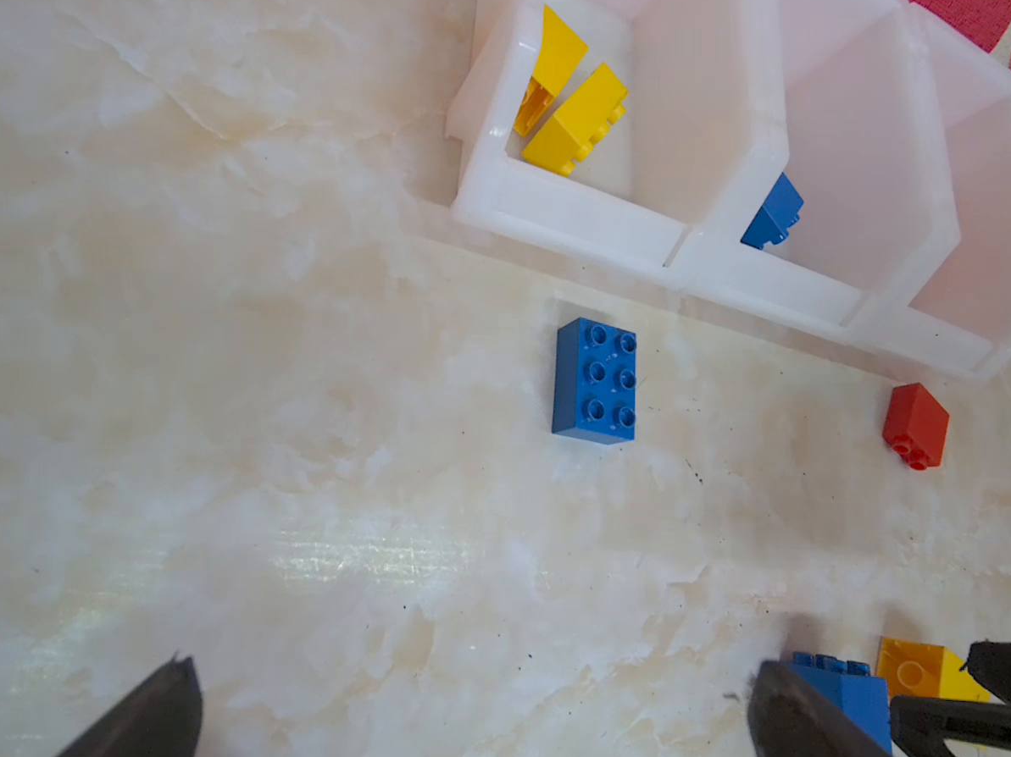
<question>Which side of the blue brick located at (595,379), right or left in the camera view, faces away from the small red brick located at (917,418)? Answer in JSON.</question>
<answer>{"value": "left"}</answer>
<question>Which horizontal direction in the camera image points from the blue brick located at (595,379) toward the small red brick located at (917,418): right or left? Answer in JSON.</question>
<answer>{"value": "right"}</answer>
